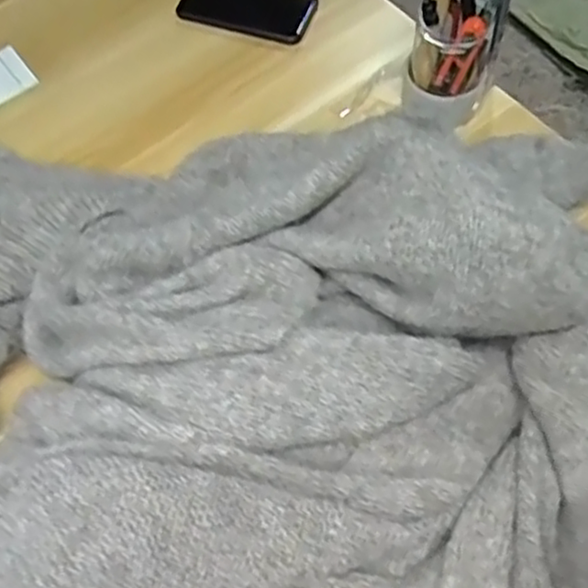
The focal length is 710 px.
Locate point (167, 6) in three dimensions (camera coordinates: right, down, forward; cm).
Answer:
(-14.9, -33.8, 83.4)

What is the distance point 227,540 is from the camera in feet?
1.398

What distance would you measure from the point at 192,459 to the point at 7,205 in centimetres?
34.0

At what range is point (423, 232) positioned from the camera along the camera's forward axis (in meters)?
0.496

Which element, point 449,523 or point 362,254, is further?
point 362,254

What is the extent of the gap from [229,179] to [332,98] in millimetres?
166

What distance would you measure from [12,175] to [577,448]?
571mm

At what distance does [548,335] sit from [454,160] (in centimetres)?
15.4

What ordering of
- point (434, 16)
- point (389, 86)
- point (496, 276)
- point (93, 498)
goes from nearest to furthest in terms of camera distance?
1. point (93, 498)
2. point (496, 276)
3. point (434, 16)
4. point (389, 86)

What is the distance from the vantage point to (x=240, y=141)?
0.700 meters

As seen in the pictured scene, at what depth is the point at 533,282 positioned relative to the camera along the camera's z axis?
49.1cm

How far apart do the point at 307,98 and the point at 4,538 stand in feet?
1.797

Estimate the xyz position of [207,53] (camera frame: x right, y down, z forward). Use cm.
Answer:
(-10.0, -27.9, 82.2)

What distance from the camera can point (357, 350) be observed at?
49.0 cm

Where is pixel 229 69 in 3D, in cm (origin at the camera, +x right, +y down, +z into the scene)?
(-7.4, -26.0, 81.8)

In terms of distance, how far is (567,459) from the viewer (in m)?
0.467

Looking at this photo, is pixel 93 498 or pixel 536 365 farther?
pixel 536 365

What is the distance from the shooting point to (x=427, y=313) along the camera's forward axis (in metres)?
0.503

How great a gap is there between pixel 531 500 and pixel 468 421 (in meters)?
0.077

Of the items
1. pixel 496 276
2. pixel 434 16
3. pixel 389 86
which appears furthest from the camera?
pixel 389 86

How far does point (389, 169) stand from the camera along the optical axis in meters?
0.528

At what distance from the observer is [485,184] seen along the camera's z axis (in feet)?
1.625
